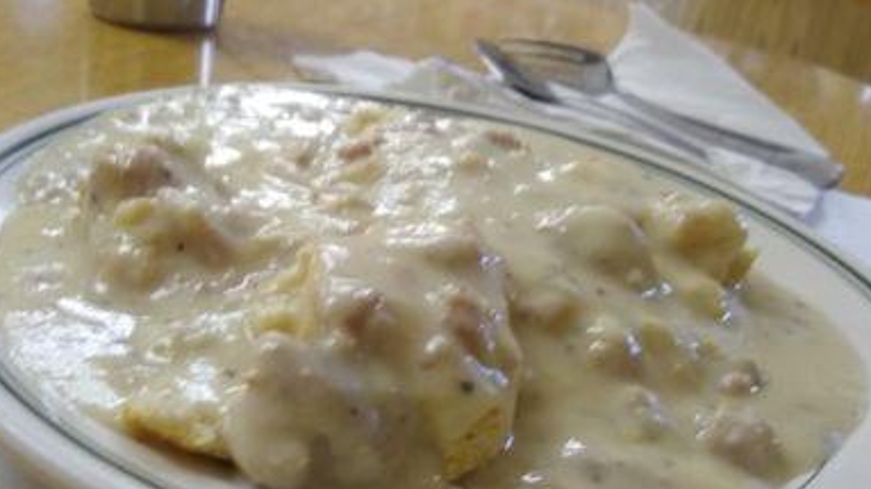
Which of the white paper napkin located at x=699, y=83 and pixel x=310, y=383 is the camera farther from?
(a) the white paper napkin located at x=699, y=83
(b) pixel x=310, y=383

(a) the white paper napkin located at x=699, y=83

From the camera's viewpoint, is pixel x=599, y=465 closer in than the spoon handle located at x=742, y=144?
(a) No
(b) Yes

(b) Yes

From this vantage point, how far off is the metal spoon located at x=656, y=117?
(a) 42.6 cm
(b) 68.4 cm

(b) 68.4 cm

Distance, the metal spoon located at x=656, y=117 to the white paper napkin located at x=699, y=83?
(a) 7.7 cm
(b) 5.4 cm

(a) 7.7 cm

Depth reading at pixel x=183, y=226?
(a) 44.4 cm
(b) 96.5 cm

(a) 44.4 cm

